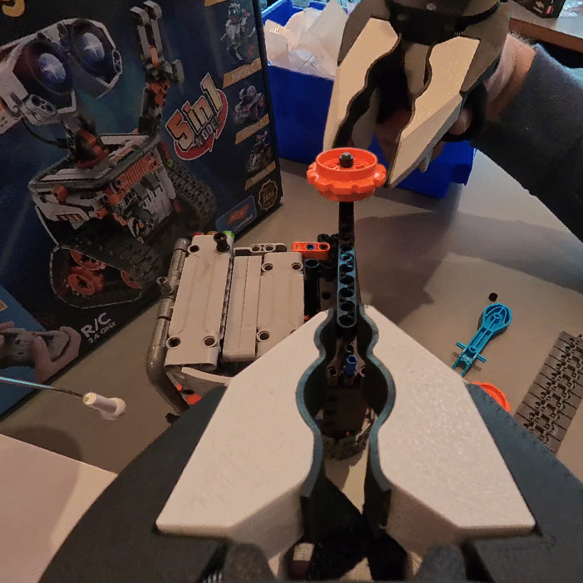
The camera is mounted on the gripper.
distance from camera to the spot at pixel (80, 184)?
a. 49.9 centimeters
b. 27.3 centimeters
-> b
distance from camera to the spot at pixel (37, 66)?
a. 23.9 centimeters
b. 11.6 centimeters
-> a
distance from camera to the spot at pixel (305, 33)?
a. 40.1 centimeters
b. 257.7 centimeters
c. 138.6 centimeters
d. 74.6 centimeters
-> a
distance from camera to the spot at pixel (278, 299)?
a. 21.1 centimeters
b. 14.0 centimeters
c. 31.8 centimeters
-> a
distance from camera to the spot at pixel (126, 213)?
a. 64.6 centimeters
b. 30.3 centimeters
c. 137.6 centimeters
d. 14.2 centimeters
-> b
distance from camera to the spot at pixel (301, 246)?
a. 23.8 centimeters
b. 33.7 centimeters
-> a
